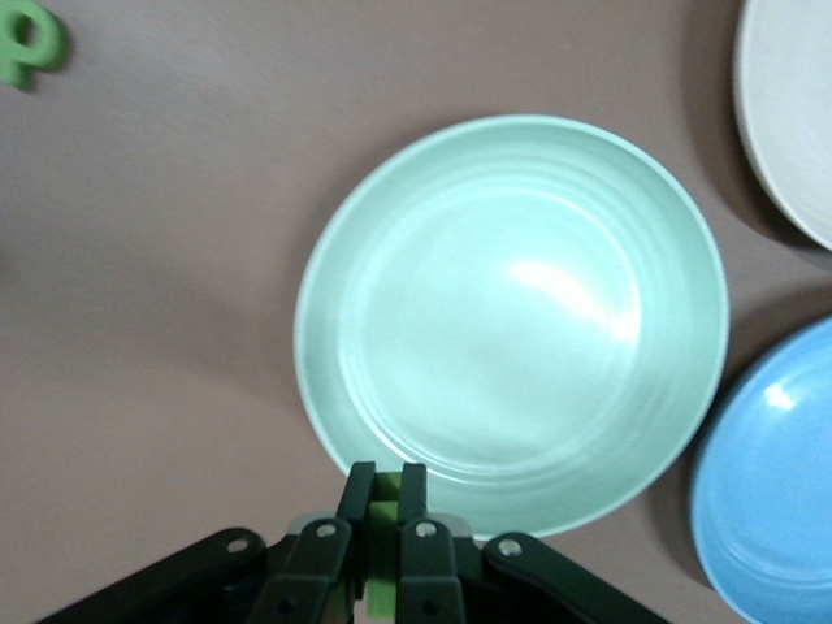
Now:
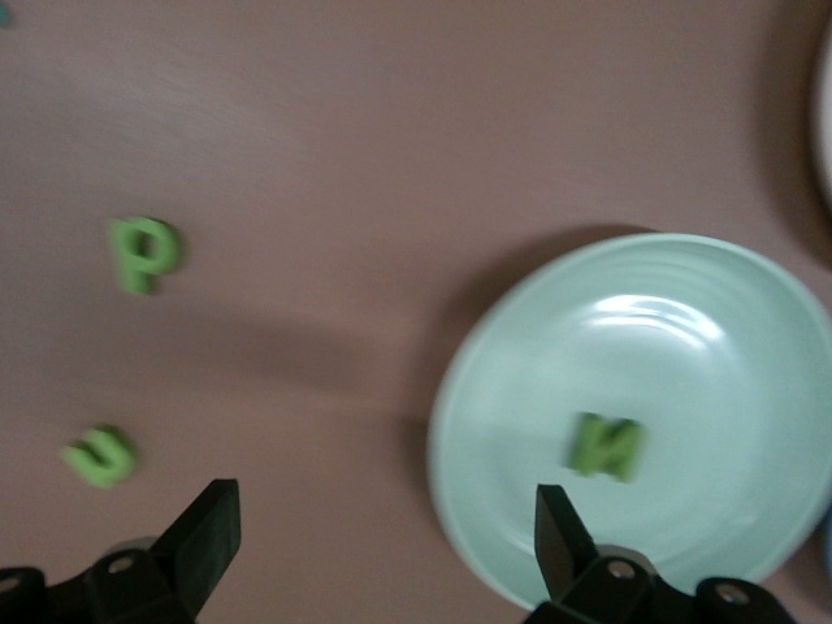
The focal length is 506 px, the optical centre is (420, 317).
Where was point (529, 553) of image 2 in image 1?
[393, 450]
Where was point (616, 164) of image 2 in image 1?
[539, 57]
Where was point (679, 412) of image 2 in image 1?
[567, 330]
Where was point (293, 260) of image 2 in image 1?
[192, 90]
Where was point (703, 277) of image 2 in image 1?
[607, 184]
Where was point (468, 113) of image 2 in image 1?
out of view
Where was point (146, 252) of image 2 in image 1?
[26, 40]
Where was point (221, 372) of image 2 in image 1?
[98, 198]
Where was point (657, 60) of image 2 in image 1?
out of view
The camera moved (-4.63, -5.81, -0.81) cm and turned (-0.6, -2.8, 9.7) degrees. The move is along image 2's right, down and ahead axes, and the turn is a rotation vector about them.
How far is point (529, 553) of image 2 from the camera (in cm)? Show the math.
Match in image 1: (393, 450)
Lens distortion: small
Without the rotation = (393, 450) rotated by (0.6, 2.8, -9.7) degrees = (440, 445)
Disparity in y = 445 - 553 = -108 px
Pixels from centre = 445 - 317 = 128 px
Depth = (focal length * move down - pixels from centre * move ahead) / disparity = (506 * (-5.81) - 128 * (-0.81)) / (-108) = (-2939.86 - (-103.68)) / (-108) = -2836.18 / (-108) = 26.3 cm
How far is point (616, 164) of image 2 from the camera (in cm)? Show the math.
Match in image 1: (539, 57)
Lens distortion: small
Without the rotation = (539, 57) rotated by (0.6, 2.8, -9.7) degrees = (519, 29)
Disparity in y = 29 - 164 = -135 px
Pixels from centre = 29 - 317 = -288 px
Depth = (focal length * move down - pixels from centre * move ahead) / disparity = (506 * (-5.81) - (-288) * (-0.81)) / (-135) = (-2939.86 - 233.28) / (-135) = -3173.14 / (-135) = 23.5 cm
